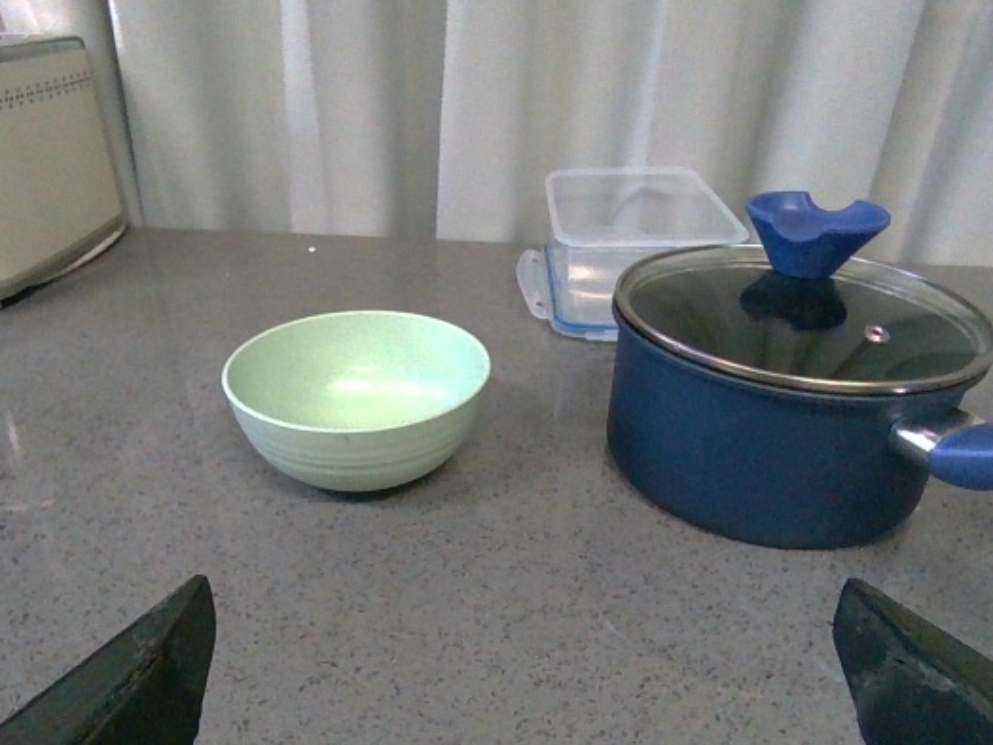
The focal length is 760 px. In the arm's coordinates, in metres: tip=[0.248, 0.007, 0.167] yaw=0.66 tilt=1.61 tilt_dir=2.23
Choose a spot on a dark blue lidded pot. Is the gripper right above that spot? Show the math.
Dark blue lidded pot: pixel (798, 410)
Spot straight below the gripper: below the image
Offset right in the image ≈ 0.130 m
Offset up in the image ≈ 0.192 m
Image right, in the arm's axes = (cos(yaw), sin(yaw)) = (cos(0.66), sin(0.66)) = (0.790, 0.613)
Image up, in the arm's axes = (-sin(yaw), cos(yaw)) = (-0.613, 0.790)
Move = offset right * image right + offset up * image up = 0.130 * (0.790, 0.613) + 0.192 * (-0.613, 0.790) = (-0.015, 0.231) m
New position = tip + move = (0.248, 0.007) + (-0.015, 0.231) = (0.233, 0.238) m
Distance to move = sqrt((-0.015)^2 + 0.231^2) = 0.231 m
Lined up (within 0.02 m)? 0.231 >= 0.02, so no
